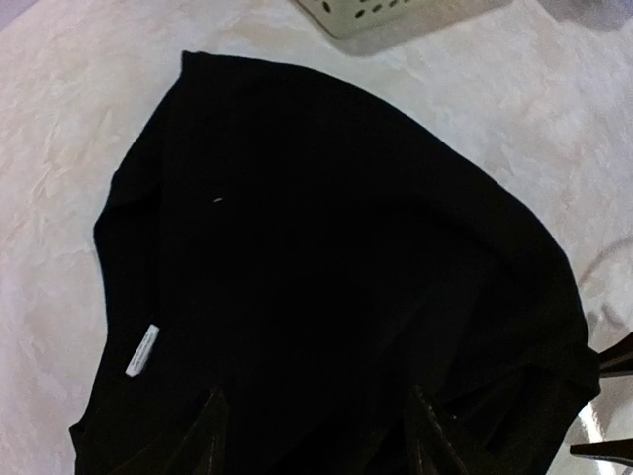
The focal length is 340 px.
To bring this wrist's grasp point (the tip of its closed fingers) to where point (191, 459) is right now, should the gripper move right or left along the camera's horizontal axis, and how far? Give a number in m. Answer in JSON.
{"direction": "left", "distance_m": 0.031}

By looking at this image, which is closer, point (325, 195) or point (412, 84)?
point (325, 195)

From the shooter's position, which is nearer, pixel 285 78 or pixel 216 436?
pixel 216 436

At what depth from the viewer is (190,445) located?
66mm

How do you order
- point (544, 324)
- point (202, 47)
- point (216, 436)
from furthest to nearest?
point (202, 47), point (544, 324), point (216, 436)

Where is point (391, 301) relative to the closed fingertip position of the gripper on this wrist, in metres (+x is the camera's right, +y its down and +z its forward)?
(0.034, -0.022, 0.054)

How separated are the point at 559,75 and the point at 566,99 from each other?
0.084 feet

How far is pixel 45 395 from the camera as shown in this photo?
0.497 feet

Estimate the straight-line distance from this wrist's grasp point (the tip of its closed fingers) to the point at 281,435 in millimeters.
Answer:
58

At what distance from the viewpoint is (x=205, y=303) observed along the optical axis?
0.150 meters

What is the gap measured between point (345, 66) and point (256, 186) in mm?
108

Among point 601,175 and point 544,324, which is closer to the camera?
point 544,324

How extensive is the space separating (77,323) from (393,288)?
0.180 metres

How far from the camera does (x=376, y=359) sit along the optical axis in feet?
0.463

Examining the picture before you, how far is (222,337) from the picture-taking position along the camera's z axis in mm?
146

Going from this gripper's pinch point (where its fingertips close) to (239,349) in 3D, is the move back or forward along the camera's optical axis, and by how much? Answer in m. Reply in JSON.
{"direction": "forward", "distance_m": 0.052}

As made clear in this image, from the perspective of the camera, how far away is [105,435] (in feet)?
0.416

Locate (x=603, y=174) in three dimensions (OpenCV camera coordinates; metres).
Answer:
(0.245, -0.049, 0.209)

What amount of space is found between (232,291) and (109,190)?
0.343ft

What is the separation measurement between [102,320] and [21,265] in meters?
0.077

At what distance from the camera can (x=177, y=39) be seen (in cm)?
19.8

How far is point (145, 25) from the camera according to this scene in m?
0.199

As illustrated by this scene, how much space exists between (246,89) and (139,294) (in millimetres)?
121

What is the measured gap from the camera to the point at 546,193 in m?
0.199

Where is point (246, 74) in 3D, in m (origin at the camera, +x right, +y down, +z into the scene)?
(-0.036, -0.084, 0.165)

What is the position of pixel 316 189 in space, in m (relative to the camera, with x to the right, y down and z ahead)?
(0.001, -0.021, 0.161)

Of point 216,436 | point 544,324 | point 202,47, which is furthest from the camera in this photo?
point 202,47
